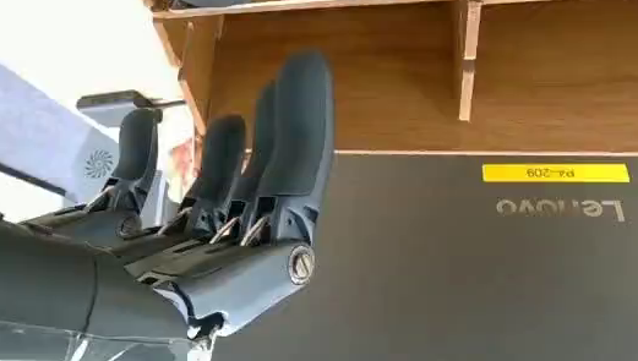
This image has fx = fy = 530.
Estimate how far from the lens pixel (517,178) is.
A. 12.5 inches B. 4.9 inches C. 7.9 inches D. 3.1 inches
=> A
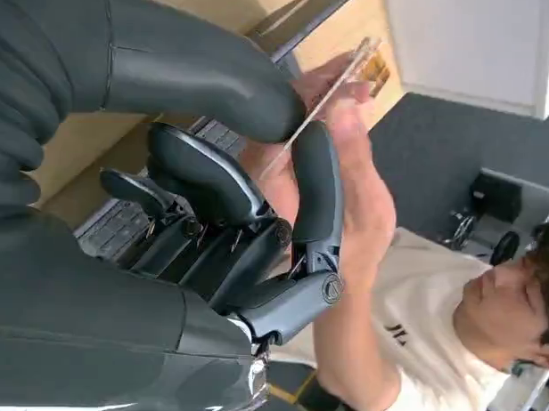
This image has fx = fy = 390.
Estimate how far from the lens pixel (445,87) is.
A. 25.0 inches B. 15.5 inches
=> A
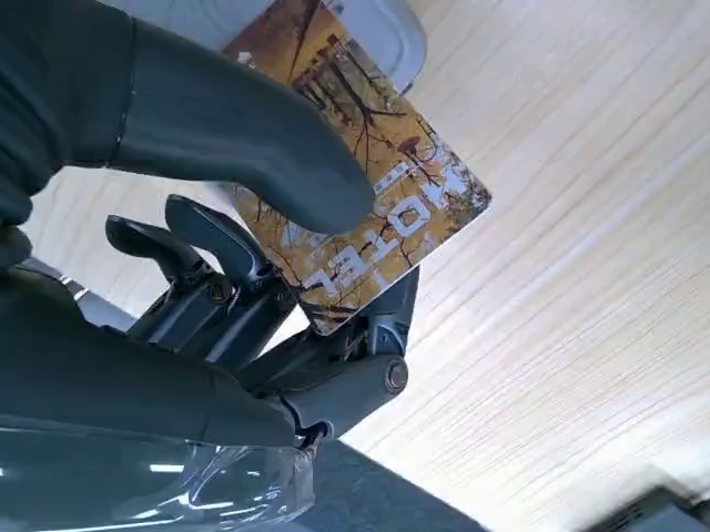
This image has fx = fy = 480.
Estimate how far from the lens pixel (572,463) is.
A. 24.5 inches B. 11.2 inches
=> B
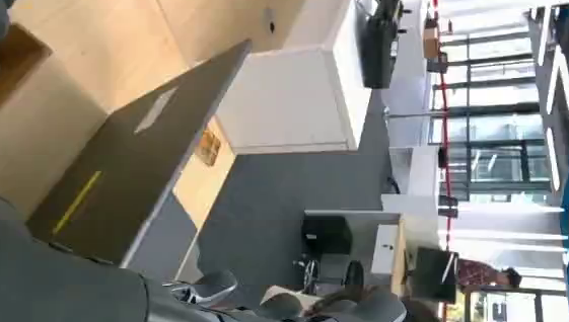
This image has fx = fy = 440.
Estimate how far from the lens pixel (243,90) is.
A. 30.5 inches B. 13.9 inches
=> A
